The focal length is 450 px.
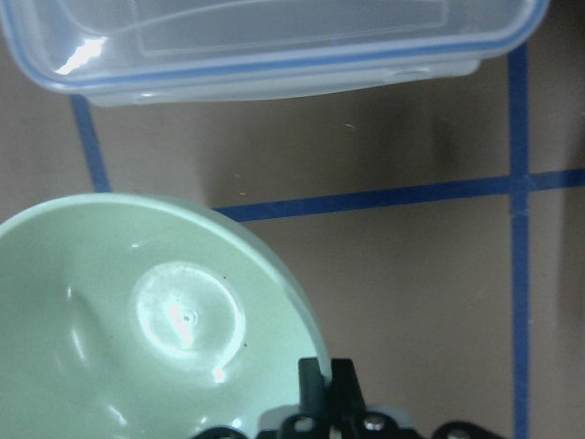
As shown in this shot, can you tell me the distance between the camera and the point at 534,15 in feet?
0.521

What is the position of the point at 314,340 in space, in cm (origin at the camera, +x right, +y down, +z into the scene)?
(0.7, 4.1, 15.2)

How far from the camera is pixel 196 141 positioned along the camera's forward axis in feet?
0.833

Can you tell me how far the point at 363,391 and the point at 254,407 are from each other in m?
0.118

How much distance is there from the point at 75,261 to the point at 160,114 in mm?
108

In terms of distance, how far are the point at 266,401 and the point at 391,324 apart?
11.3cm

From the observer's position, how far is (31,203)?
0.271 metres

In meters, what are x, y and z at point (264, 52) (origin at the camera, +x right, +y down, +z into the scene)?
(-0.011, -0.063, 0.172)

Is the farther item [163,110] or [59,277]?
[163,110]

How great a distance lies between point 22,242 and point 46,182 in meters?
0.140

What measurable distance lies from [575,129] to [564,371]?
0.144 metres

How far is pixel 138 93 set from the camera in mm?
180

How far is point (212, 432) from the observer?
10.6 cm

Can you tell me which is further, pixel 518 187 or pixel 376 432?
pixel 518 187

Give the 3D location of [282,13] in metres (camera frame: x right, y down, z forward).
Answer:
(-0.004, -0.079, 0.174)

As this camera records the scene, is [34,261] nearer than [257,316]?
Yes

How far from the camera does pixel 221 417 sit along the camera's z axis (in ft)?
0.643

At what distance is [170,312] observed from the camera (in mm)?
207

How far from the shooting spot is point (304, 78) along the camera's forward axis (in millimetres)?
177

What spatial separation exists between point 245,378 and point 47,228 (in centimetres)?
10.3

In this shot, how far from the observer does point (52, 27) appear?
168 millimetres

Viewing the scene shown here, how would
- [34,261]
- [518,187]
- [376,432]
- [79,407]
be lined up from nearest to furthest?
[376,432] → [34,261] → [79,407] → [518,187]

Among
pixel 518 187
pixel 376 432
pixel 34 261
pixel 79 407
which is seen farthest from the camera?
pixel 518 187
